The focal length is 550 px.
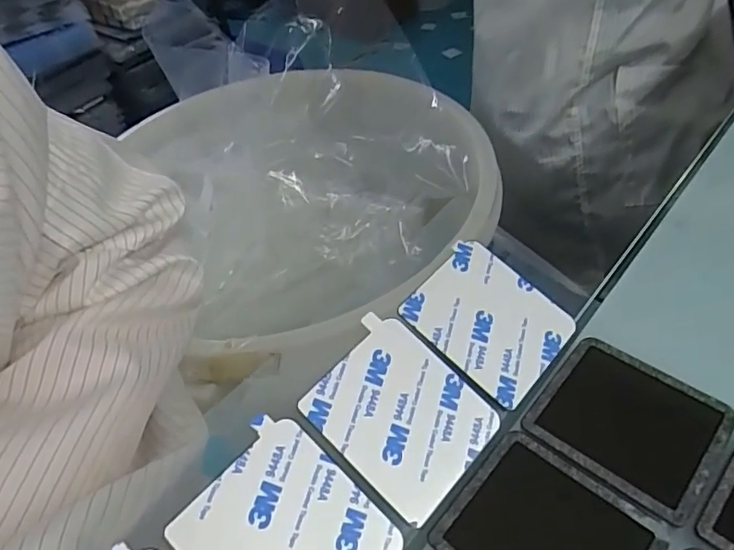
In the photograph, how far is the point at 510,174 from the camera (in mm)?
676

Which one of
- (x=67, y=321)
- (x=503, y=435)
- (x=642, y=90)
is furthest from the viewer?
(x=642, y=90)

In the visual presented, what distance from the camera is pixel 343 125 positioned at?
2.689 feet

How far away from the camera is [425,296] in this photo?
0.700 ft

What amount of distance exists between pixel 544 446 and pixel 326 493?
75 millimetres

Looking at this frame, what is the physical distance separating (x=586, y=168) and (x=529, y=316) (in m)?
0.479

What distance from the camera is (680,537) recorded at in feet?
0.540

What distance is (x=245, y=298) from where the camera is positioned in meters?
0.655

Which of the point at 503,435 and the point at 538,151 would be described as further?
the point at 538,151

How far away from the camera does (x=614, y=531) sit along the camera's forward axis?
0.549 feet

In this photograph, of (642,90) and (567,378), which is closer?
(567,378)

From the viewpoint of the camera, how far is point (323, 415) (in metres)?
0.184

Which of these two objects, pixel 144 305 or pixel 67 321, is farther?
pixel 144 305

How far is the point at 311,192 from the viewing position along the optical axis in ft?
2.207

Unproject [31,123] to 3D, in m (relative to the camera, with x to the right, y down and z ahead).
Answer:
(-0.132, -0.060, 0.217)

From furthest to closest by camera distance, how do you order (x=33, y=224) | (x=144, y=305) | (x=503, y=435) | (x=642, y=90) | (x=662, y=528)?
(x=642, y=90) → (x=144, y=305) → (x=33, y=224) → (x=503, y=435) → (x=662, y=528)

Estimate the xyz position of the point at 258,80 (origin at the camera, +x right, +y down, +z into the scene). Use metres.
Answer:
(-0.162, -0.291, 0.827)

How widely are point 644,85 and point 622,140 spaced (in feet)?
0.211

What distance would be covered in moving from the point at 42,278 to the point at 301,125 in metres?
0.629

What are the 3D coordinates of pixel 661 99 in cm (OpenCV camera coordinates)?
(32.8, -19.6, 61.7)

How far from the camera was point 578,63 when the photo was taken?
1.944 ft

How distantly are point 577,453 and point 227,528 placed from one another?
115 mm
